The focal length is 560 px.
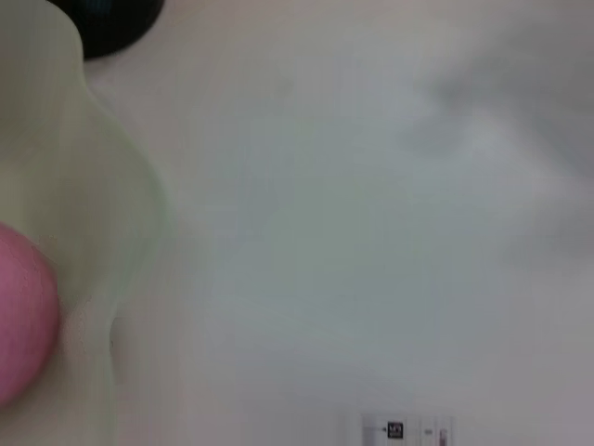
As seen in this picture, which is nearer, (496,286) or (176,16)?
(496,286)

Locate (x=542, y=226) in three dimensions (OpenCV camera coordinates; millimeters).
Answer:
(101, 0, 228)

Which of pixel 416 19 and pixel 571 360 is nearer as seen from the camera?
pixel 571 360

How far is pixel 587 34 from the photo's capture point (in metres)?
0.257

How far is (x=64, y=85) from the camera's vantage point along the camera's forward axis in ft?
0.662

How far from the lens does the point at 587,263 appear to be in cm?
22.4

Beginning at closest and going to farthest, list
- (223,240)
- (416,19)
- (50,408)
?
1. (50,408)
2. (223,240)
3. (416,19)

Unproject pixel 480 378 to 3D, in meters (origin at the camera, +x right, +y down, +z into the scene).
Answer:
(0.069, 0.056, 0.209)

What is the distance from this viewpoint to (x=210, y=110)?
0.239m

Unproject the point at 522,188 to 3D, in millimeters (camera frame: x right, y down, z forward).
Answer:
(94, -15, 233)

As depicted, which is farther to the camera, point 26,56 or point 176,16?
point 176,16

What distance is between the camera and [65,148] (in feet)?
0.692

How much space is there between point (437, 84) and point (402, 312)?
4.01 inches

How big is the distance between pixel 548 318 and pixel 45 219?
0.194 m

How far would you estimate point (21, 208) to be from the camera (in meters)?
0.218

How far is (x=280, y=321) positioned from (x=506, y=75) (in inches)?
5.72

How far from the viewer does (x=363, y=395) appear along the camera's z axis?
20.6cm

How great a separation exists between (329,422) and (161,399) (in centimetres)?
6.0

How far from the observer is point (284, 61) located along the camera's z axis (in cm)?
24.8

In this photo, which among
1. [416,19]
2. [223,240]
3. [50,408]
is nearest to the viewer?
[50,408]

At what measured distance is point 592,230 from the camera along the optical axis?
0.228 meters

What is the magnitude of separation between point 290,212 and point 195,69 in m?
0.077

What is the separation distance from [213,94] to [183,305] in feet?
0.298
